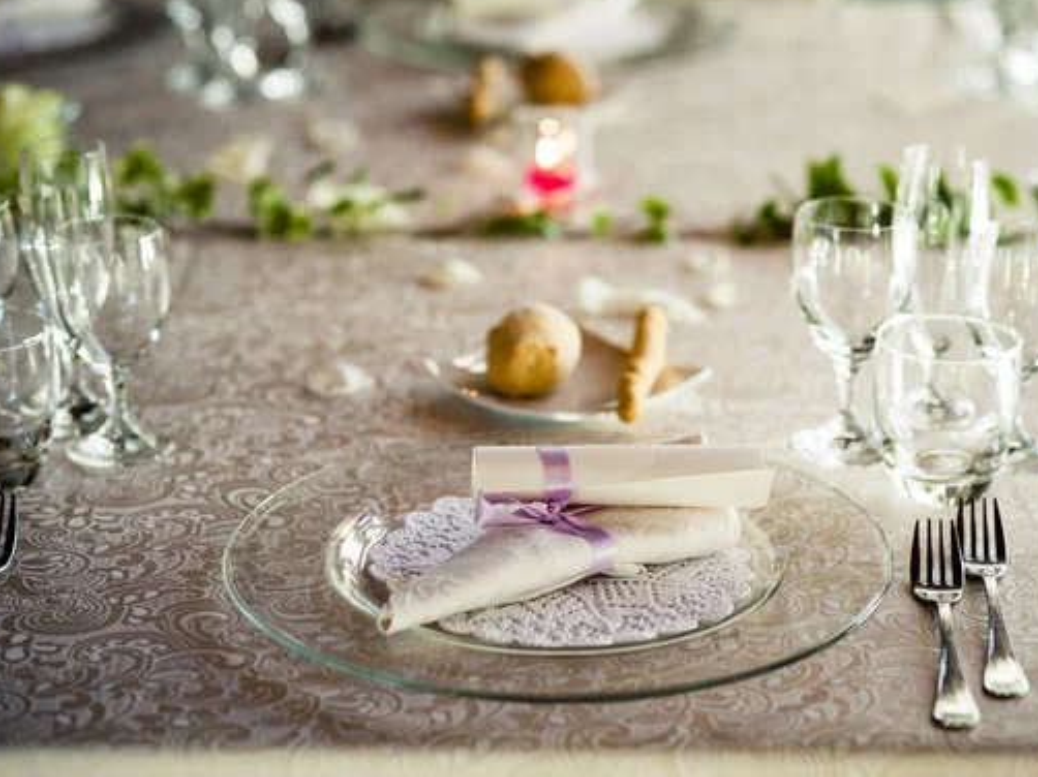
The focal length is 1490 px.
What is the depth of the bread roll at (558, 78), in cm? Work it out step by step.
Opposite edges: (520, 78), (596, 78)
Actual span ≈ 11.6 cm
Apparent span = 596 - 520 = 76 px
Distance from the camera = focal length * actual span / apparent span = 1490 * 11.6 / 76 = 227.4 cm
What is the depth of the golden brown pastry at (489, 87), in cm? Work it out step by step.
Opposite edges: (492, 55), (483, 126)
Actual span ≈ 11.0 cm
Apparent span = sqrt((492 - 483)^2 + (126 - 55)^2) = 72 px
Distance from the camera = focal length * actual span / apparent span = 1490 * 11.0 / 72 = 227.6 cm
